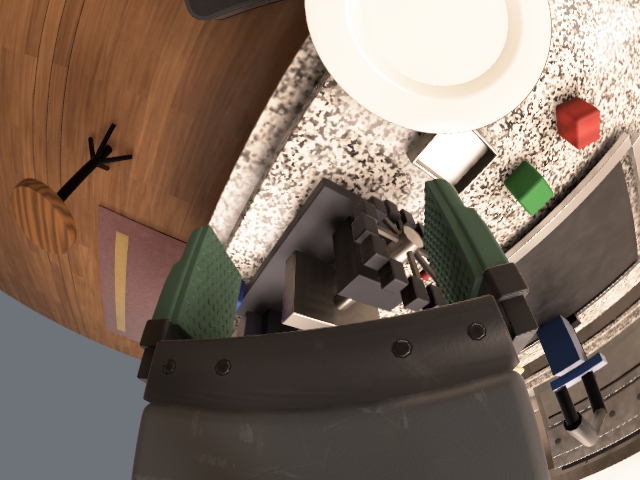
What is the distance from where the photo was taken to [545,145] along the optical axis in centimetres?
30.7

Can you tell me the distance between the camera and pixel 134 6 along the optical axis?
2.439 ft

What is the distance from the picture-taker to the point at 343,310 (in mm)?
368

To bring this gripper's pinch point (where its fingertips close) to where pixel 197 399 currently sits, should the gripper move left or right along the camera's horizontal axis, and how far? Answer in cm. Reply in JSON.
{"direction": "left", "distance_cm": 3.1}

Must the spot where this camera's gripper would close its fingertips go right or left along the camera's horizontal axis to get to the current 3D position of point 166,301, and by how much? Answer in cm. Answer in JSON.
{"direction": "left", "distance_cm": 5.7}

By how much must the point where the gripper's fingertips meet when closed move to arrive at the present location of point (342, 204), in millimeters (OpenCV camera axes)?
(27, -41, 219)

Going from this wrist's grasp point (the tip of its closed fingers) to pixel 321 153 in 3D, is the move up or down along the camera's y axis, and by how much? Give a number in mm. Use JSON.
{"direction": "up", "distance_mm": 98}

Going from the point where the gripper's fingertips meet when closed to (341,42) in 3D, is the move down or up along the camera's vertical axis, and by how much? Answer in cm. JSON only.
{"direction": "up", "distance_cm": 18.2}

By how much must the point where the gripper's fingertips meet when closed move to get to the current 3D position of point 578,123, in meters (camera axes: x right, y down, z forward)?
(0.314, -0.139, 0.100)

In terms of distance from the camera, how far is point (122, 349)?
2.885 m

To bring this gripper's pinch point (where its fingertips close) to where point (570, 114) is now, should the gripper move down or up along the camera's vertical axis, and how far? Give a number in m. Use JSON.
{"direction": "up", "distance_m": 0.153}

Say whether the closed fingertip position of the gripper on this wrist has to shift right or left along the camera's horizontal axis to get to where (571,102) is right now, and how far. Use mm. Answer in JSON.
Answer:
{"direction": "right", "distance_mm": 329}

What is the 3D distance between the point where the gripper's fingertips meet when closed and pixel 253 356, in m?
0.075

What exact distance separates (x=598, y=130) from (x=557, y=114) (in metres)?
0.064

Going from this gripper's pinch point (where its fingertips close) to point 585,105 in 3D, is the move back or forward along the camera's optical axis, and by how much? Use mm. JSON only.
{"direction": "forward", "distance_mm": 98}

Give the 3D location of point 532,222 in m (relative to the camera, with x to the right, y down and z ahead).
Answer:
(0.366, -0.030, 0.405)

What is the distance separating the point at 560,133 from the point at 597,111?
0.069m

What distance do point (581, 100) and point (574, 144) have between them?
0.064 metres

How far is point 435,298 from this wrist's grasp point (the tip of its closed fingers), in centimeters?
16.4

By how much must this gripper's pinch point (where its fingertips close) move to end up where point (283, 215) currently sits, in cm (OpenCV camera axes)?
(-5.0, -3.0, 25.6)
